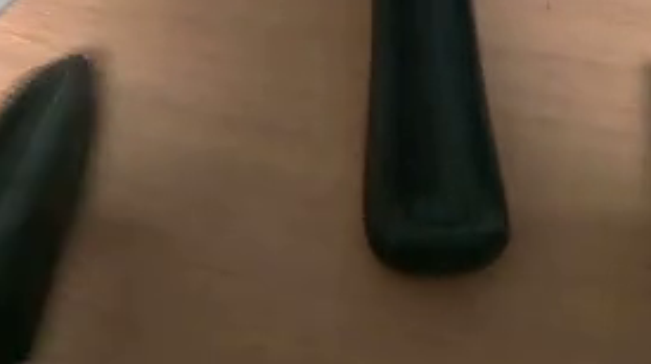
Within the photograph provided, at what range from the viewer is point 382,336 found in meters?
0.118

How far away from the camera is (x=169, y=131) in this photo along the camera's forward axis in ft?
0.416

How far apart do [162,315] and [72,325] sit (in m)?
0.013

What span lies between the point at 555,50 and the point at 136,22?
0.236 ft

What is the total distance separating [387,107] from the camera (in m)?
0.118

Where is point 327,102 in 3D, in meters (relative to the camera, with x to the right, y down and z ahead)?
(0.001, -0.013, 0.129)

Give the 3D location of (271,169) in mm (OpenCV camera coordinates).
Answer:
(-9, -2, 125)

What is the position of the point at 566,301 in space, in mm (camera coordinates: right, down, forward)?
(36, 18, 120)

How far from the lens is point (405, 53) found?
11.8cm

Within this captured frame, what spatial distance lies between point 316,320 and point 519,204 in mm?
37

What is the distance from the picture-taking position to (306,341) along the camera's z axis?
0.385 feet

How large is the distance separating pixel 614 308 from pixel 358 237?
4.0 centimetres

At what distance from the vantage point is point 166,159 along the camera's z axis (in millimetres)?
125

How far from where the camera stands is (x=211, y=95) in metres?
0.129

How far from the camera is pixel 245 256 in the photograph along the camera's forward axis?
0.121 meters

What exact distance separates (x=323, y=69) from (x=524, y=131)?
0.114ft

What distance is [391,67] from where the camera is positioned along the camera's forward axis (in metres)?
0.119

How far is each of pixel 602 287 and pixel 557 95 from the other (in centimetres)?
3.2
